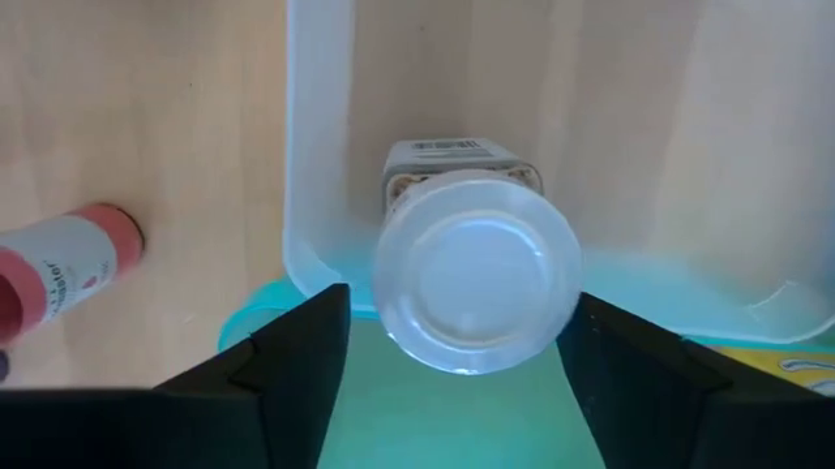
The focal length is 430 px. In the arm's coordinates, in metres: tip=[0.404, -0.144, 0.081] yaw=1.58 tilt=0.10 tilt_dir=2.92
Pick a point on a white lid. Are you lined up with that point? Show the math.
White lid: at (476, 265)
Spot straight below the gripper: (456, 303)
Error right in the picture ≈ 0.001 m
Error up in the picture ≈ 0.017 m
Picture right, in the arm's axes = (cos(yaw), sin(yaw)) = (cos(1.58), sin(1.58)) = (-0.009, 1.000)
Picture up, in the arm's axes = (-sin(yaw), cos(yaw)) = (-1.000, -0.009)
Move = error right × picture right + error up × picture up = 0.001 × (-0.009, 1.000) + 0.017 × (-1.000, -0.009) = (-0.017, 0.001) m
Goal = tip + move = (0.404, -0.144) + (-0.017, 0.001) = (0.387, -0.143) m
Distance to move = √((-0.017)² + 0.001²) = 0.017 m
Lined up (within 0.02 m)? 0.017 < 0.02, so yes
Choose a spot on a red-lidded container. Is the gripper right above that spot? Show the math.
Red-lidded container: at (65, 255)
Spot straight below the gripper: (456, 303)
Error right in the picture ≈ -0.139 m
Error up in the picture ≈ -0.003 m
Picture right, in the arm's axes = (cos(yaw), sin(yaw)) = (cos(1.58), sin(1.58)) = (-0.009, 1.000)
Picture up, in the arm's axes = (-sin(yaw), cos(yaw)) = (-1.000, -0.009)
Move = error right × picture right + error up × picture up = -0.139 × (-0.009, 1.000) + (-0.003) × (-1.000, -0.009) = (0.004, -0.139) m
Goal = tip + move = (0.404, -0.144) + (0.004, -0.139) = (0.408, -0.283) m
Distance to move = √(0.004² + (-0.139)²) = 0.139 m
Lined up (within 0.02 m)? 0.139 ≥ 0.02, so no
